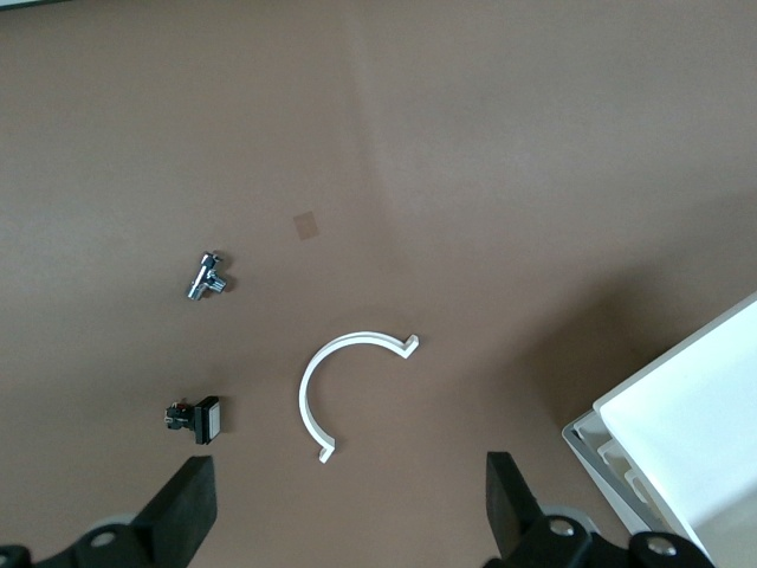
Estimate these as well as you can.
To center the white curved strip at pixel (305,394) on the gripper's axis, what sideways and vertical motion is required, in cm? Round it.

left by 9 cm and down by 11 cm

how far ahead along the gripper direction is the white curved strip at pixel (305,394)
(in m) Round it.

0.40 m

